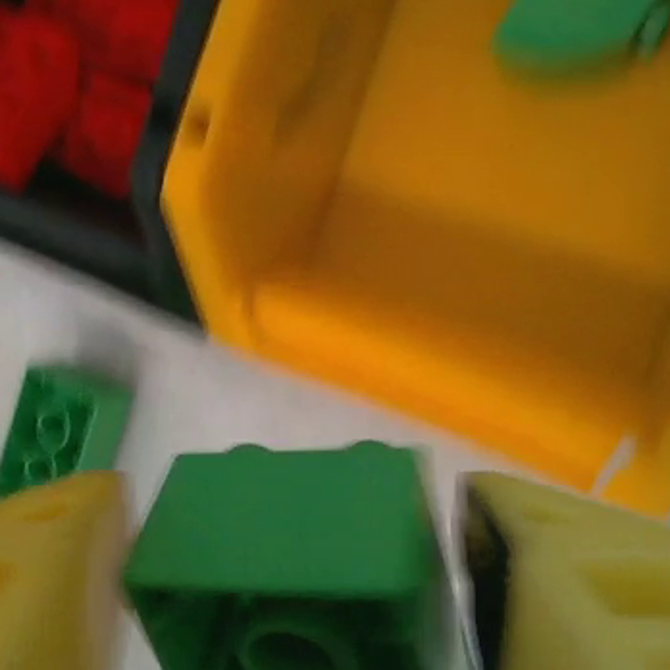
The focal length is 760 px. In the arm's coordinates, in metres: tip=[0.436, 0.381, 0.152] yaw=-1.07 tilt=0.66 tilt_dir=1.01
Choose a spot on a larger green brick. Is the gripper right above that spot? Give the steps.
Larger green brick: at (283, 568)
Going straight down, the gripper lands at: (294, 511)
Error right in the image ≈ 0.004 m
Error up in the image ≈ -0.002 m
Image right, in the arm's axes = (cos(yaw), sin(yaw)) = (cos(-1.07), sin(-1.07)) = (0.480, -0.877)
Image up, in the arm's axes = (-sin(yaw), cos(yaw)) = (0.877, 0.480)
Move = error right × image right + error up × image up = 0.004 × (0.480, -0.877) + (-0.002) × (0.877, 0.480) = (0.000, -0.004) m
New position = tip + move = (0.436, 0.381) + (0.000, -0.004) = (0.436, 0.377) m
Length of the move = √(0.000² + (-0.004)²) = 0.004 m
Lined up (within 0.02 m)? 0.004 < 0.02, so yes
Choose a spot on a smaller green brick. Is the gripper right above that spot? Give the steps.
Smaller green brick: at (70, 420)
Going straight down, the gripper lands at: (294, 511)
Error right in the image ≈ -0.122 m
Error up in the image ≈ -0.011 m, ignoring height (the point only appears above the landing spot because of the viewpoint)
Image right, in the arm's axes = (cos(yaw), sin(yaw)) = (cos(-1.07), sin(-1.07)) = (0.480, -0.877)
Image up, in the arm's axes = (-sin(yaw), cos(yaw)) = (0.877, 0.480)
Move = error right × image right + error up × image up = -0.122 × (0.480, -0.877) + (-0.011) × (0.877, 0.480) = (-0.068, 0.102) m
New position = tip + move = (0.436, 0.381) + (-0.068, 0.102) = (0.368, 0.483) m
Length of the move = √((-0.068)² + 0.102²) = 0.123 m
Lined up (within 0.02 m)? 0.123 ≥ 0.02, so no
